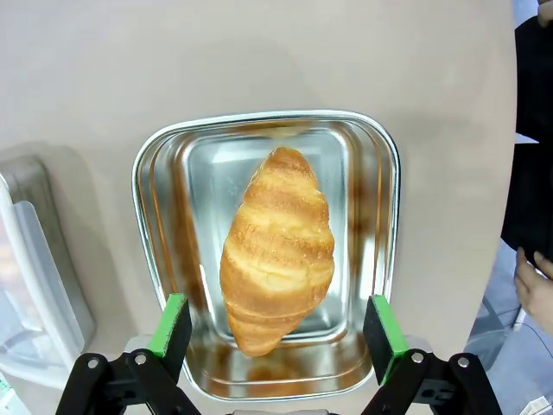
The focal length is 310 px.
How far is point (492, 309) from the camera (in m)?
0.98
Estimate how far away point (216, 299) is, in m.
0.22
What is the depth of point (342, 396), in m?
0.27
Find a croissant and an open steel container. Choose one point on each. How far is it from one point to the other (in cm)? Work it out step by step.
Croissant: at (278, 246), depth: about 15.8 cm
Open steel container: at (379, 259), depth: about 16.6 cm
Offset in the image plane: about 5.7 cm
Depth offset = 16.6 - 15.8 = 0.8 cm
Total distance = sqrt(offset in the image plane^2 + depth offset^2) = sqrt(5.7^2 + 0.8^2) = 5.8 cm
